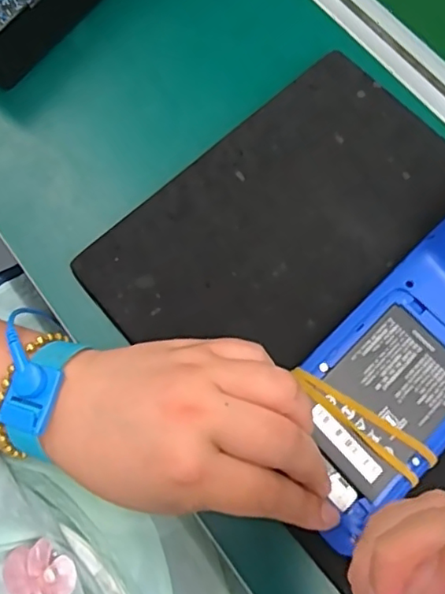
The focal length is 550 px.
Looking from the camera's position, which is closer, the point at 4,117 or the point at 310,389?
the point at 310,389

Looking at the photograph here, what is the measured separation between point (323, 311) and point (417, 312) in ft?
0.170

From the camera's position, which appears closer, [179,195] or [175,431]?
[175,431]

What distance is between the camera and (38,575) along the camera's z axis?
0.268 m

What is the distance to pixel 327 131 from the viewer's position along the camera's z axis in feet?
1.228

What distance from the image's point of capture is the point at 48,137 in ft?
1.179

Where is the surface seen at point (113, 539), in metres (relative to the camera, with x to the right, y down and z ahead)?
(-0.065, 0.139, 0.344)

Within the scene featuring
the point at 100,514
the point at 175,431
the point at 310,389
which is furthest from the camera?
the point at 100,514

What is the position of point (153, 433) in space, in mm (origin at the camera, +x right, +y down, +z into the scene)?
(-31, 59, 256)

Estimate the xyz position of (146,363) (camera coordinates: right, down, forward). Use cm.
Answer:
(-3.9, 3.2, 28.5)

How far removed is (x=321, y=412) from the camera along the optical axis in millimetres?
313

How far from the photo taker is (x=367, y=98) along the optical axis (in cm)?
38.4

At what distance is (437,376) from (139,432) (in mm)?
169

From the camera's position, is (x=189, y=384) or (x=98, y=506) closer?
(x=189, y=384)

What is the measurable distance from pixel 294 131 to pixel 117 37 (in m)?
0.148

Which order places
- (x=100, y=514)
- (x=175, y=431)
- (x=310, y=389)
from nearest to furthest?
(x=175, y=431) → (x=310, y=389) → (x=100, y=514)

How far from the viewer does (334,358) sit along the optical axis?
0.322 m

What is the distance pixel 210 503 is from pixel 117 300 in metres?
0.125

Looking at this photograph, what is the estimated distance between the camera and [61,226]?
34.0cm

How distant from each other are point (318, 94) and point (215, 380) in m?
0.226

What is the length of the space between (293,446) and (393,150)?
0.717 ft

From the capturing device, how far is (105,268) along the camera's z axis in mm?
335

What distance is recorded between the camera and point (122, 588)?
32.6 cm
